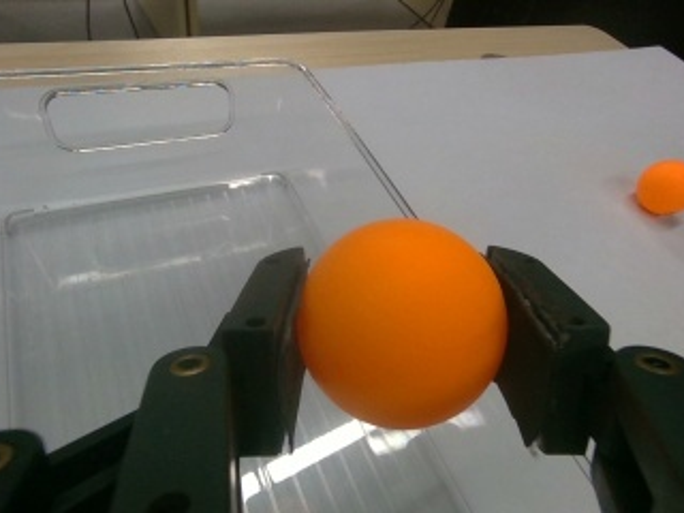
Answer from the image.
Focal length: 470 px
sensor-to-held ball at (400, 321) distance	6.9 cm
camera-nearest of the bin at (112, 257) and the small ball at (667, 187)	the bin
est. distance the small ball at (667, 187) to the surface at (400, 189)	19.4 cm
the surface at (569, 105) distance from lens	43.6 cm
depth reading for the surface at (122, 114)	28.7 cm
